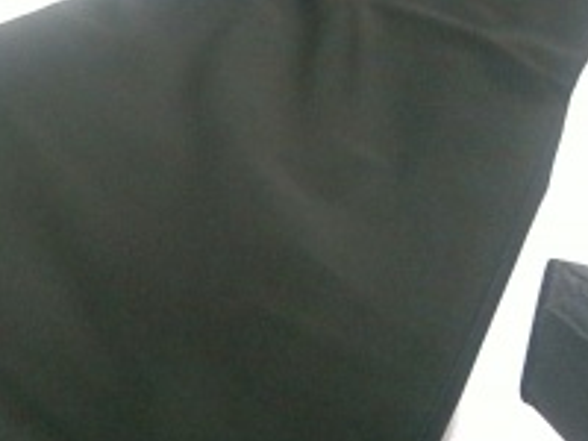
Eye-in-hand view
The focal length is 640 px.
Tell me the distance from the viewpoint to the point at (7, 413).
A. 14.1 cm B. 27.2 cm C. 7.3 cm
A
How far from the camera would you say the point at (563, 36) is?
A. 3.7 cm B. 25.0 cm C. 7.0 cm D. 13.3 cm
B
ok so the point at (468, 136) and the point at (151, 410), which one is further away from the camera in this shot
A. the point at (151, 410) B. the point at (468, 136)
B
Give me the range from the camera to the point at (424, 204).
A. 60.8 cm B. 19.6 cm C. 34.6 cm D. 107.1 cm
B
